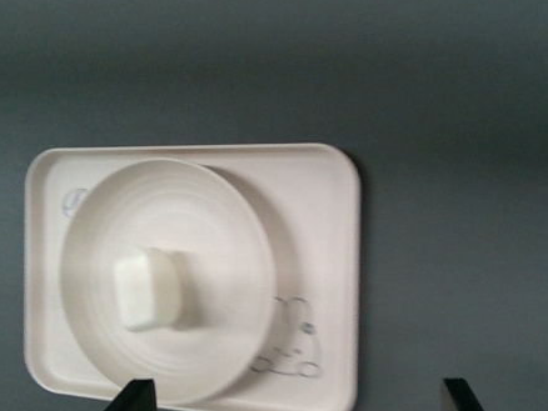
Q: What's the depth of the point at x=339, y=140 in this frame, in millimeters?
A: 376 mm.
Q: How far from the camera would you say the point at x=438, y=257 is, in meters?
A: 0.349 m.
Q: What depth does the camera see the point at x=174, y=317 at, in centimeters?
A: 41.0 cm.
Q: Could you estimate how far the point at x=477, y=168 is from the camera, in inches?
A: 13.4 in.
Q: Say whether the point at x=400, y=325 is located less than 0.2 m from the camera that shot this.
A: No.
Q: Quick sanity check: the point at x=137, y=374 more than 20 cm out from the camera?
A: Yes.
